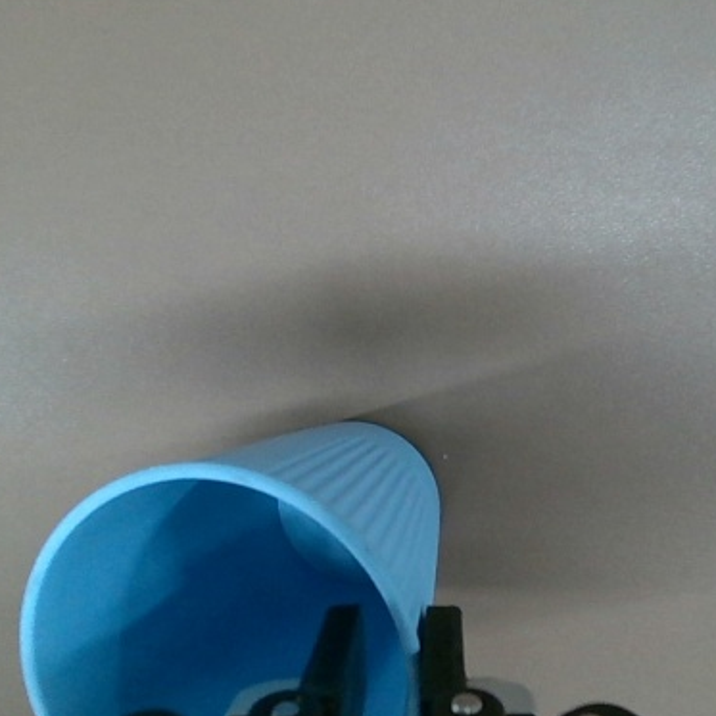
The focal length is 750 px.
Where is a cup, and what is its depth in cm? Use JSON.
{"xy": [181, 590], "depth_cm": 18.8}
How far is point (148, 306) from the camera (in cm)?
24.6
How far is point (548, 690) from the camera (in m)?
0.250
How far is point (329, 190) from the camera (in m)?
0.233
